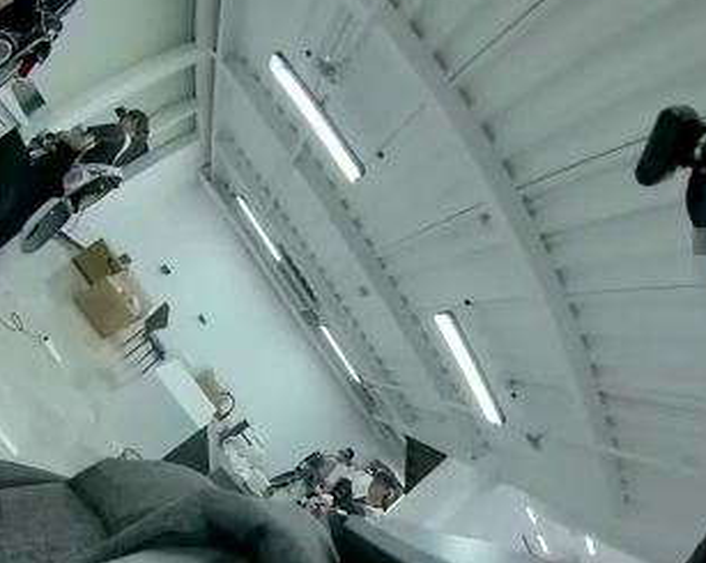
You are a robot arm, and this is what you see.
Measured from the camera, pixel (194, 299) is 174 in away.
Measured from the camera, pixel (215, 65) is 135 in away.
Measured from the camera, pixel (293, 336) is 185 in away.
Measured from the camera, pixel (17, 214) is 64 in away.
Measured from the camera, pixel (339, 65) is 79 in away.
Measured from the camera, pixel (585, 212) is 63 in away.
